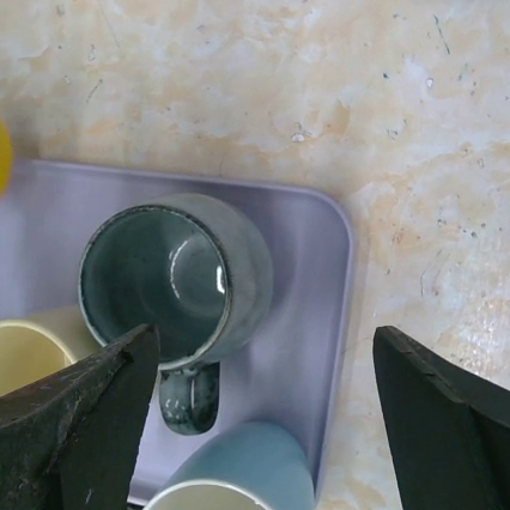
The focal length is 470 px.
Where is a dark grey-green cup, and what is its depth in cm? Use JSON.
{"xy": [180, 263], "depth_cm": 30.7}
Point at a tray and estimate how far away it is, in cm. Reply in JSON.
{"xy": [5, 266], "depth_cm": 33.7}
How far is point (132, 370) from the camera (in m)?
0.124
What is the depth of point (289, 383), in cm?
30.2
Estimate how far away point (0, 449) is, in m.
0.065
